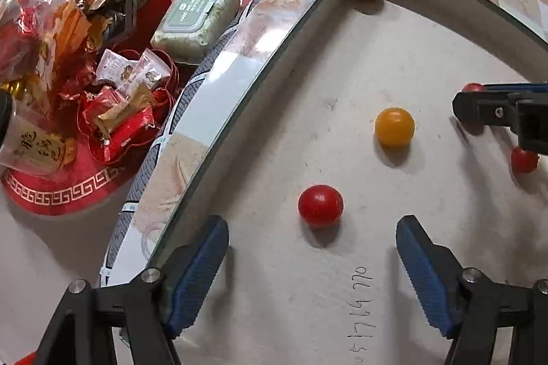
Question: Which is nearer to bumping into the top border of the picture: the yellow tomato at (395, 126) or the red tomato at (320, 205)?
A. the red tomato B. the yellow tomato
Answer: B. the yellow tomato

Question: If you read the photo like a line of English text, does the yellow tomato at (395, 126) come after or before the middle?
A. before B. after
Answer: B. after

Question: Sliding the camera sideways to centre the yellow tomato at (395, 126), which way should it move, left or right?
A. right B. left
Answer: A. right

